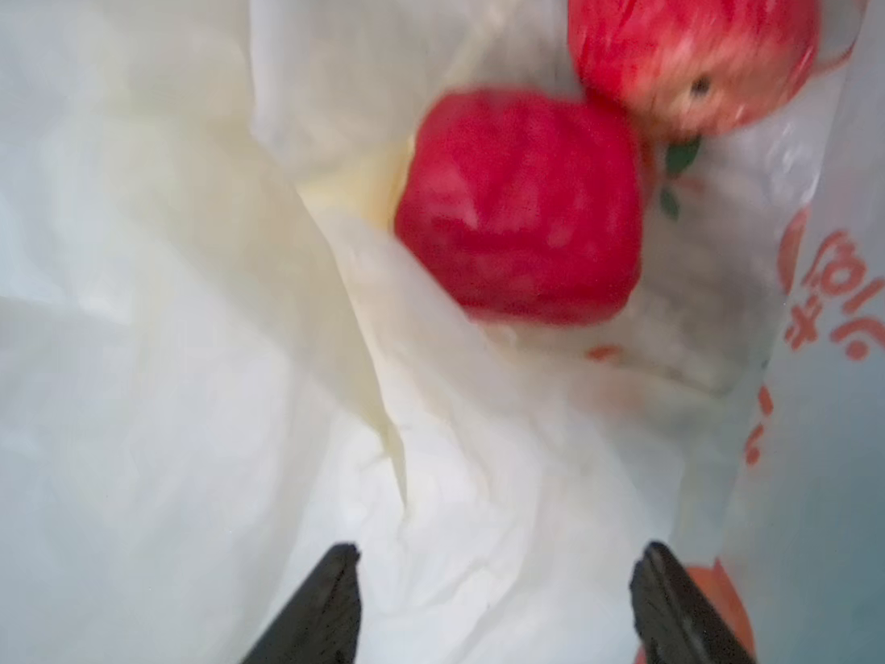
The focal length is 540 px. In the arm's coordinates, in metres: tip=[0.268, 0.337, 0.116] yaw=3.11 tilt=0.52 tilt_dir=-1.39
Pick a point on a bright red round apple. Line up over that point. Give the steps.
Bright red round apple: at (519, 207)
Where the gripper would land: (534, 441)
Gap right in the image: about -0.001 m
Gap up in the image: about 0.069 m
Image right, in the arm's axes = (cos(yaw), sin(yaw)) = (cos(3.11), sin(3.11)) = (-1.000, 0.032)
Image up, in the arm's axes = (-sin(yaw), cos(yaw)) = (-0.032, -1.000)
Move = gap right * image right + gap up * image up = -0.001 * (-1.000, 0.032) + 0.069 * (-0.032, -1.000) = (-0.001, -0.069) m
New position = tip + move = (0.268, 0.337) + (-0.001, -0.069) = (0.267, 0.268) m
Distance to move = sqrt((-0.001)^2 + (-0.069)^2) = 0.069 m
Lined up already (within 0.02 m)? 0.069 >= 0.02, so no
